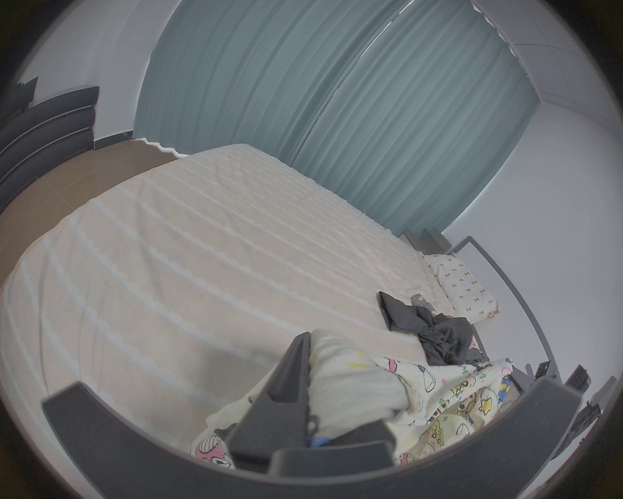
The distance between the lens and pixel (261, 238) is 42.4 centimeters.
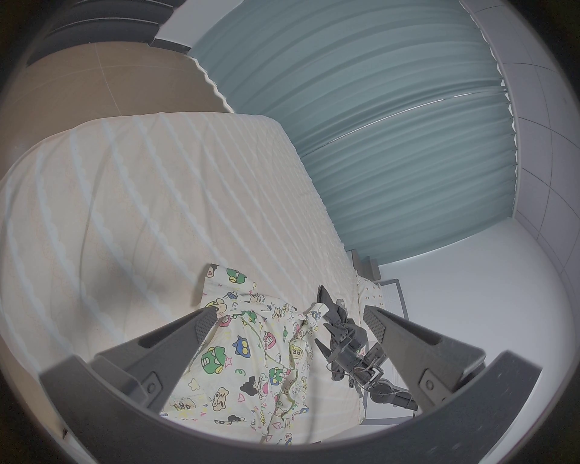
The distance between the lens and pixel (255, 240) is 44.0 centimeters.
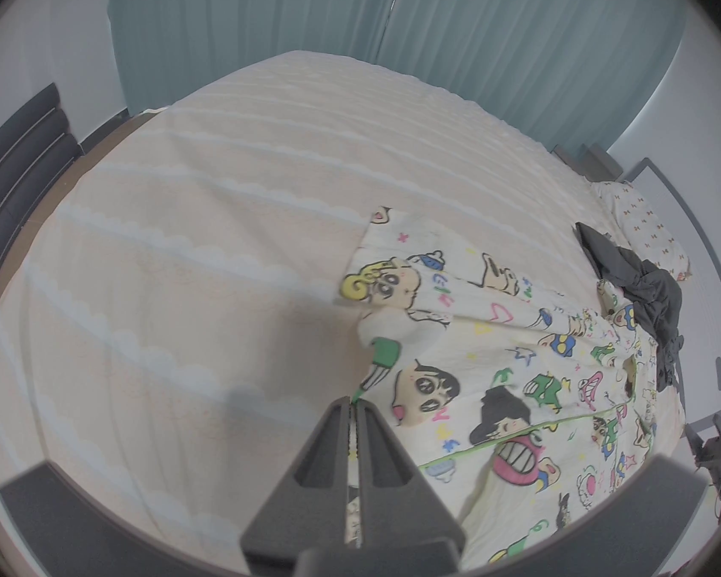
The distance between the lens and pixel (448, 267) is 15.0 centimeters.
